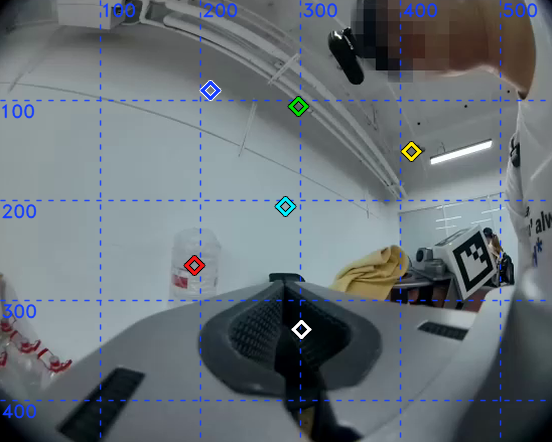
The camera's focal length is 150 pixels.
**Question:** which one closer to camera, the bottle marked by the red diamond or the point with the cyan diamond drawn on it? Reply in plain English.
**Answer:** It's the bottle marked by the red diamond.

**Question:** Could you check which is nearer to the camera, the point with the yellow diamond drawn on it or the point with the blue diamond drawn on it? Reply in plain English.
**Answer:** The point with the blue diamond drawn on it, by the look of it.

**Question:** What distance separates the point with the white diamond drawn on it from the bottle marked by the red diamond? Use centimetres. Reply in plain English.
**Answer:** Around 73.2 cm, point to point.

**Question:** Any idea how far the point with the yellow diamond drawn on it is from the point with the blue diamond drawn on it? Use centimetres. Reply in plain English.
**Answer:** ~396.6 cm

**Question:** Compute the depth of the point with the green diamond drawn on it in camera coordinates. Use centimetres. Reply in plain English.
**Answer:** Depth: 168.1 cm.

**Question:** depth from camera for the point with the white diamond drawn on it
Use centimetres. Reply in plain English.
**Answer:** I'd estimate 8.8 cm.

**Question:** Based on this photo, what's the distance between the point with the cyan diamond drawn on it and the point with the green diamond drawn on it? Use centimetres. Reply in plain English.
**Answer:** About 144.5 cm apart.

